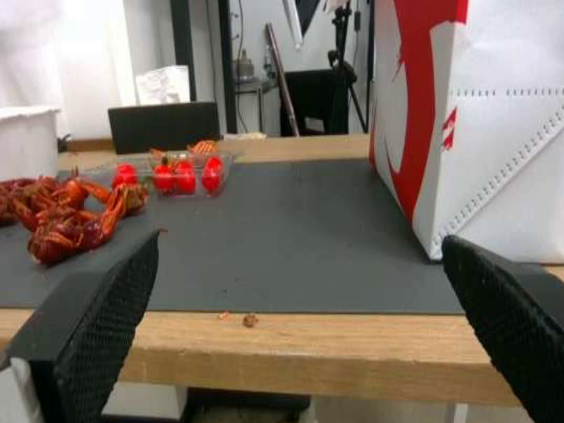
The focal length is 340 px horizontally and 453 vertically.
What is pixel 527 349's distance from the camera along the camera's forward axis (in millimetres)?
85

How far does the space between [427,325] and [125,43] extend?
2.889ft

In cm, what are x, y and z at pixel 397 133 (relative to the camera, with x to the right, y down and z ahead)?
(11.7, -5.9, 35.5)

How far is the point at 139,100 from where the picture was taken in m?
0.82

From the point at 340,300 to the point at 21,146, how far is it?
21.42 inches

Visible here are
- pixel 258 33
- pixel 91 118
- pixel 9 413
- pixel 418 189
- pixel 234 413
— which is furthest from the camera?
pixel 258 33

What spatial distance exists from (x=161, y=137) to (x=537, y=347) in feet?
2.60

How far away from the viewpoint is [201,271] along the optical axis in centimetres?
29.7

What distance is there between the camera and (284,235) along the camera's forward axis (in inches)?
13.57

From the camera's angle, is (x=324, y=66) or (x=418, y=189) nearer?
(x=418, y=189)

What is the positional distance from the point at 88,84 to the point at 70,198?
1.776ft

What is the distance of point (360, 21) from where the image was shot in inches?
99.92

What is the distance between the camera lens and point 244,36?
9.380ft

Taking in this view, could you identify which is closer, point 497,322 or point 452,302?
point 497,322

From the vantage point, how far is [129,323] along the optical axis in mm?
97

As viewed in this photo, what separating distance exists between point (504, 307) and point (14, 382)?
0.379 feet

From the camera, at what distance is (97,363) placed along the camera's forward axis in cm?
8.1

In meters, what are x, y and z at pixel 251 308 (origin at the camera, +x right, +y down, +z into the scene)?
(-0.022, 0.053, 0.245)

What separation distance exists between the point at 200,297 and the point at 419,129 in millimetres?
209

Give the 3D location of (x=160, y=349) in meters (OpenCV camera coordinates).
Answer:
(-0.079, 0.067, 0.217)

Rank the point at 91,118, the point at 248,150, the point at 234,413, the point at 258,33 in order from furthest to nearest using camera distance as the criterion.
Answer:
1. the point at 258,33
2. the point at 234,413
3. the point at 91,118
4. the point at 248,150

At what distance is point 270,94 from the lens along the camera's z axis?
2.60 metres
